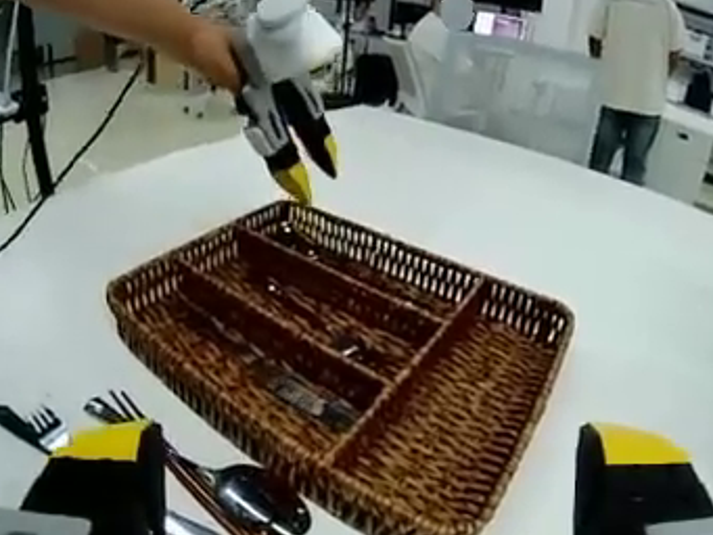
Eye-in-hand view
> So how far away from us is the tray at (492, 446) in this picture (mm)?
304 millimetres
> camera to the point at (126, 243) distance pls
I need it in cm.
51.7 centimetres
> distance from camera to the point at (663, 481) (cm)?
7.1 centimetres
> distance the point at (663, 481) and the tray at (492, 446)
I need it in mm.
252 millimetres
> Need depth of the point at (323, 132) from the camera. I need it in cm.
40.8 centimetres
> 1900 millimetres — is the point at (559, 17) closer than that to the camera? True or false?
false
